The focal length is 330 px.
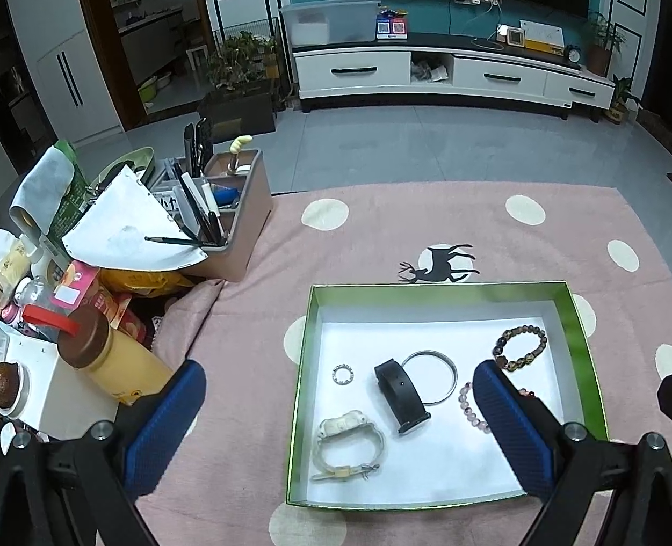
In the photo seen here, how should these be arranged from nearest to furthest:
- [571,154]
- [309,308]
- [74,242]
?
1. [309,308]
2. [74,242]
3. [571,154]

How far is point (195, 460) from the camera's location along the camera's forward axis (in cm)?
28.3

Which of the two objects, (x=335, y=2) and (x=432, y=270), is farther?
(x=335, y=2)

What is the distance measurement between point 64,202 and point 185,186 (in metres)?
0.23

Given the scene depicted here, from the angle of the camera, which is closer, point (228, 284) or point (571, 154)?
point (228, 284)

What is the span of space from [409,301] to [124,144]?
2388 mm

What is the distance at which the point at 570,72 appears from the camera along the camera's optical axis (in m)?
1.32

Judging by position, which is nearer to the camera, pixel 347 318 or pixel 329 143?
pixel 347 318

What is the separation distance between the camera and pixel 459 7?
1.37 metres

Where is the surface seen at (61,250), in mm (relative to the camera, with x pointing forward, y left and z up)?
(380, 426, 33)

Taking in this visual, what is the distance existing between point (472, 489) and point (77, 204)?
654 mm

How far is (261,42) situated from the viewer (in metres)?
1.47

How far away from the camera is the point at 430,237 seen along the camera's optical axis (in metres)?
0.45

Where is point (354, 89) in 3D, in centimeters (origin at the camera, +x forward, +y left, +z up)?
(156.9, -9.6, 98.0)

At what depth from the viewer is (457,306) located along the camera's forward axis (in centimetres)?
33.6

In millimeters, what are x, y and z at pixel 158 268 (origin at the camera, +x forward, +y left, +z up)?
(324, 193, 4)

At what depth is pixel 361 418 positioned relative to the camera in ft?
0.89

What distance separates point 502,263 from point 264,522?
0.42m

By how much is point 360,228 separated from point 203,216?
0.715 feet

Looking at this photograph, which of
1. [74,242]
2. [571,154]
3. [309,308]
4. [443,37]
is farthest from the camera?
[443,37]

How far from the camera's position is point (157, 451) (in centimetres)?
7.3

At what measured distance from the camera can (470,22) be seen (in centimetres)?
143.6

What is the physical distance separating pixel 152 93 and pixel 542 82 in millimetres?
3117
